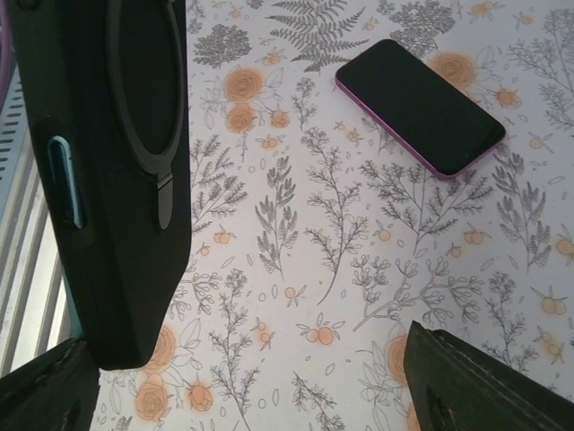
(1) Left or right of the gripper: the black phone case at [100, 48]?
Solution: Left, that's it.
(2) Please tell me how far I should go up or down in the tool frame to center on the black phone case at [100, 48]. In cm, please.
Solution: You'd move 6.9 cm up.
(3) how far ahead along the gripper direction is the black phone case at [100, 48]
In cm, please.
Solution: Around 1.6 cm forward.
